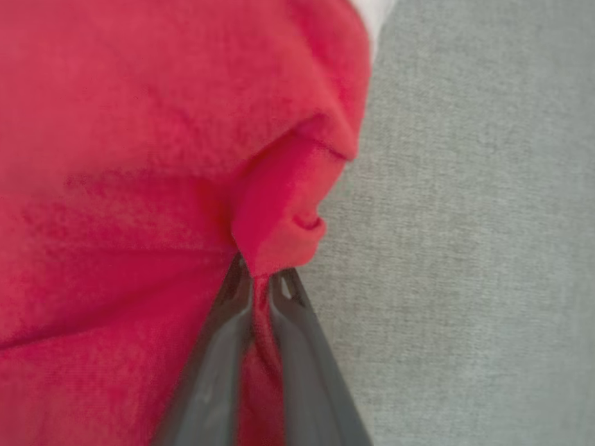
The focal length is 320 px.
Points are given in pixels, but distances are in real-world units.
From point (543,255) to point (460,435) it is 0.079 meters.
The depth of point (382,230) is 0.116 meters.
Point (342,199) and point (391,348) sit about 0.058 meters from each other.
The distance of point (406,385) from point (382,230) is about 0.060 meters.
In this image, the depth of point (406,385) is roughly 0.117 meters.
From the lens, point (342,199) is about 0.113 meters away.
